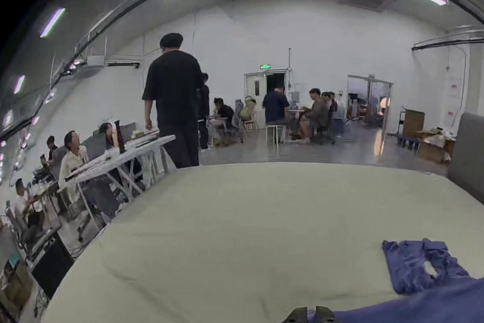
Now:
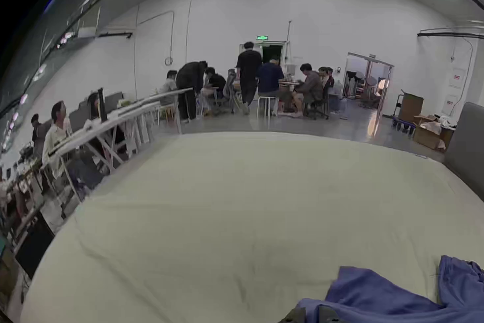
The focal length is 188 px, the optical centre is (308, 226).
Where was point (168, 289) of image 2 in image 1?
[195, 306]
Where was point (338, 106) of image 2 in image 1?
[343, 129]
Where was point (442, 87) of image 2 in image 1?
[441, 98]
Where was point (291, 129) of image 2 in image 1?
[300, 156]
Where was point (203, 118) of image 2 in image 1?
[215, 148]
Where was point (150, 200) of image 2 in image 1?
[172, 227]
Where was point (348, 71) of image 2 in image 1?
[349, 93]
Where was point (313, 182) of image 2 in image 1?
[322, 208]
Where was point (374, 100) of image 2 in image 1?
[378, 120]
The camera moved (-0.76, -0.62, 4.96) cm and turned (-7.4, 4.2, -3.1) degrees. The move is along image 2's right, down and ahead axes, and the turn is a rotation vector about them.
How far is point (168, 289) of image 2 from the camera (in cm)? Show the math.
Same point in image 1: (195, 306)
Lens distortion: too large to triangulate
Depth ≈ 27.1 cm
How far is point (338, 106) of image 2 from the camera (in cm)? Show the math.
Same point in image 1: (343, 129)
Lens distortion: too large to triangulate
Depth ≈ 476.6 cm
